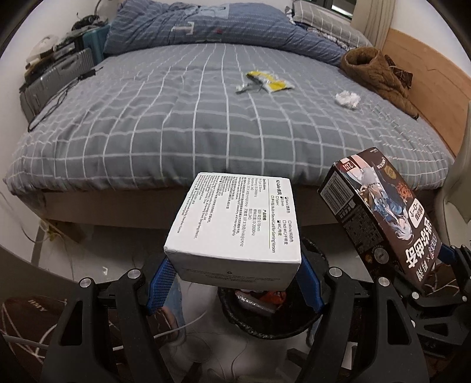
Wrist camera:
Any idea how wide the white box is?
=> I'd estimate 67 millimeters.
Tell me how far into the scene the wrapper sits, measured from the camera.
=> 351 millimeters from the camera.
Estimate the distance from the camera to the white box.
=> I'd estimate 89 millimeters.
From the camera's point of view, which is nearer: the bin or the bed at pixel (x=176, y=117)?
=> The bed is nearer.
